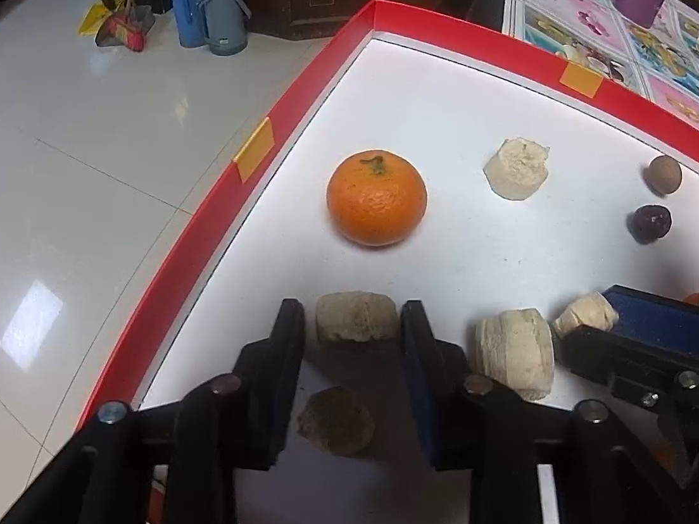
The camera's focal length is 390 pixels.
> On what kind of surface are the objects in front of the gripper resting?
The objects are resting on a white surface bordered by a raised red edge.
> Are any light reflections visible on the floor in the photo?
Yes, a bright reflection is visible on the glossy tiled floor at the left.
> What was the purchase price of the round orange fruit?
The photo cannot show this.
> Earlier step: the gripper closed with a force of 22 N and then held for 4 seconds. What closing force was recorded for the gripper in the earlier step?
22 N.
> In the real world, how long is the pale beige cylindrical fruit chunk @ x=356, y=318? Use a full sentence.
Measured along its longest side, the pale beige cylindrical fruit chunk @ x=356, y=318 is about 0.025 m.
